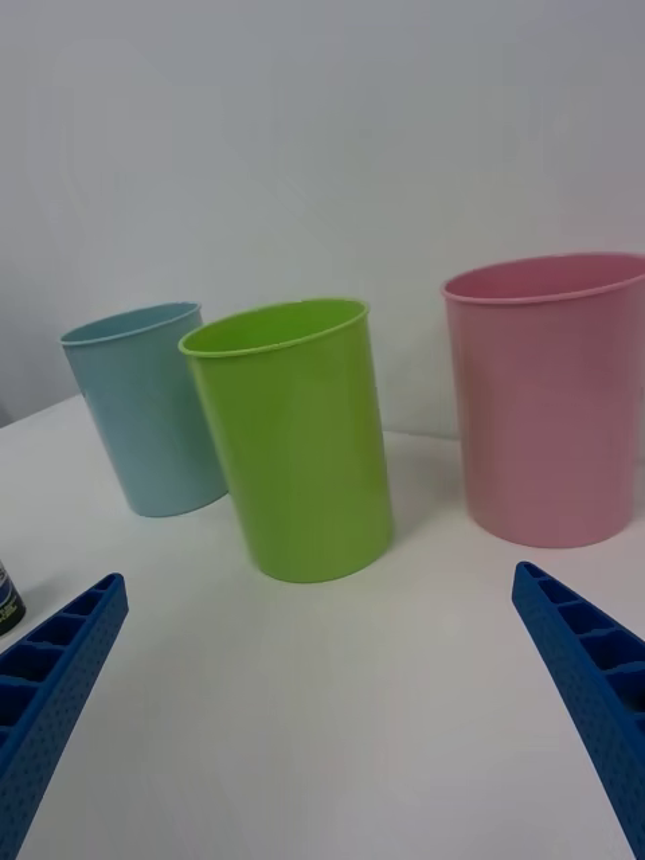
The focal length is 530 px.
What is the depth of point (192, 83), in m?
0.598
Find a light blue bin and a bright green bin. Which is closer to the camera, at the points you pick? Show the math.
Light blue bin: pixel (144, 406), depth: about 55.7 cm
Bright green bin: pixel (296, 438), depth: about 40.2 cm
Depths: 40.2 < 55.7
Closer to the camera: bright green bin
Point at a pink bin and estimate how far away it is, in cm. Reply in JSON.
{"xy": [550, 395], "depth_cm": 36.9}
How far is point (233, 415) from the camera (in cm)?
40.8
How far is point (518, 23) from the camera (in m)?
0.399
